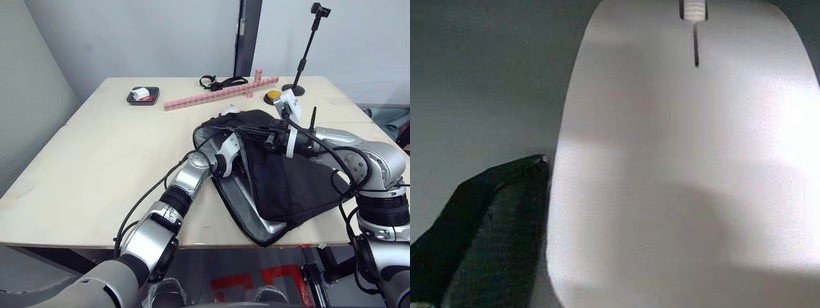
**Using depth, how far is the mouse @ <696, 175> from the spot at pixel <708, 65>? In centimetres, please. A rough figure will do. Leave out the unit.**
3

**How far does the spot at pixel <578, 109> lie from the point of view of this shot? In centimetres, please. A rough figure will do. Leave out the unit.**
10

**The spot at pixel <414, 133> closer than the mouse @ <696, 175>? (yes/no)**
no

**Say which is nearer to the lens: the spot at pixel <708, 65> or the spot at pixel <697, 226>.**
spot at pixel <697, 226>

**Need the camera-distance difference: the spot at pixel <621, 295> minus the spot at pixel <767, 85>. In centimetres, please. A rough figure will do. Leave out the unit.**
-2

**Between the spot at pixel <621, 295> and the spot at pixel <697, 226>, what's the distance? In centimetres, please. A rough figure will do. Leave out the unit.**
2

